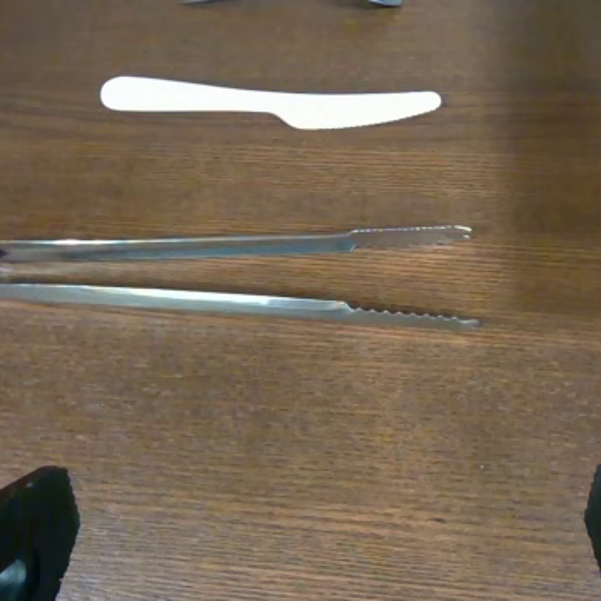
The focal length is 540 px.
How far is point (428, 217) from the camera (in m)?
0.232
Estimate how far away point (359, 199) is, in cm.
24.0
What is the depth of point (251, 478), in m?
0.191
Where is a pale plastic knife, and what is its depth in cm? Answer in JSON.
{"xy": [142, 94], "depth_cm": 28.5}
